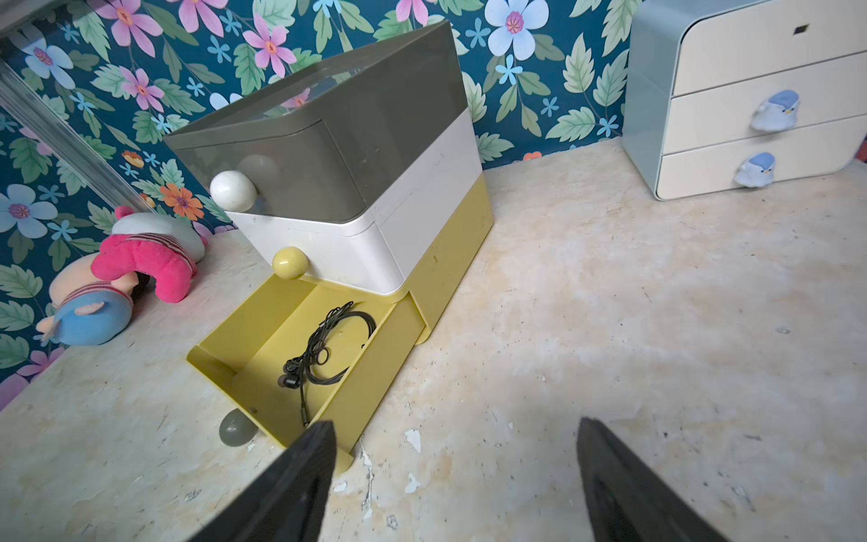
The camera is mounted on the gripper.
TCP correction for the drawer located at x=696, y=175: Right by 26.6 cm and up by 2.1 cm
sideways offset of the yellow ball knob located at x=290, y=262 from fingertips: Left by 14.1 cm
measured depth of the drawer located at x=696, y=175: 32.9 cm
lens-to-yellow ball knob located at x=290, y=262 distance: 26.8 cm
